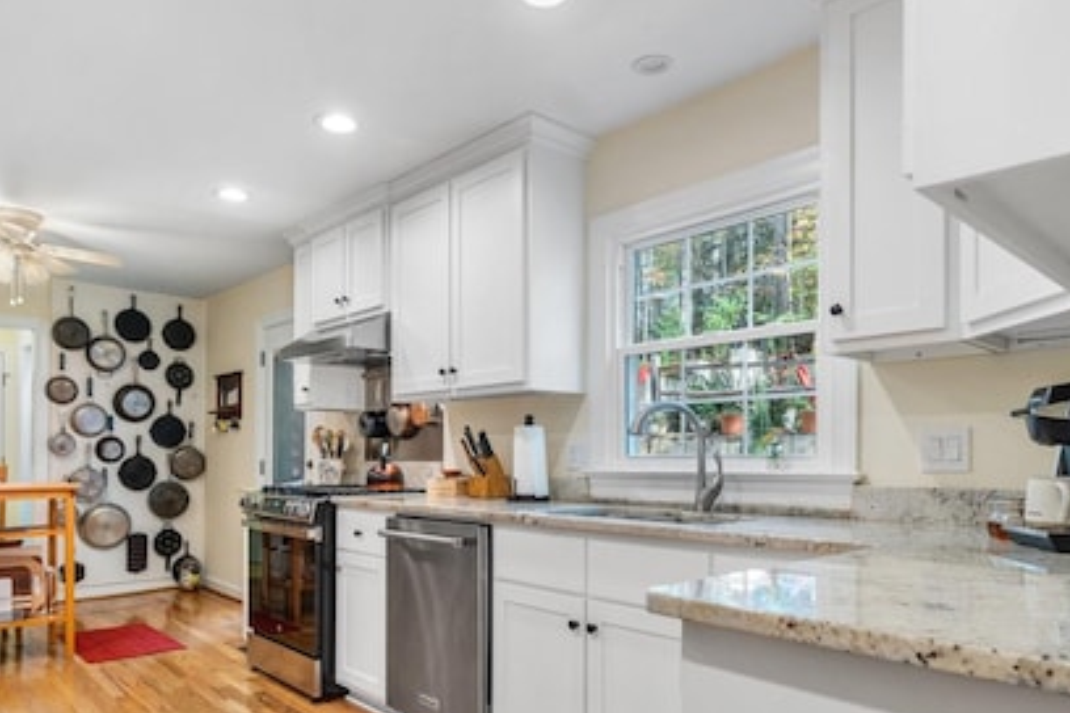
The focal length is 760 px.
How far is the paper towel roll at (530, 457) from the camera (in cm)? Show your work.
Opposite edges: (526, 414), (532, 500)
Physical size ≈ 35.7 cm
Size in pixels = √((532 − 526)² + (500 − 414)²) = 86 px
Depth = focal length × physical size ÷ size in pixels = 760 × 35.7 ÷ 86 = 315.5 cm
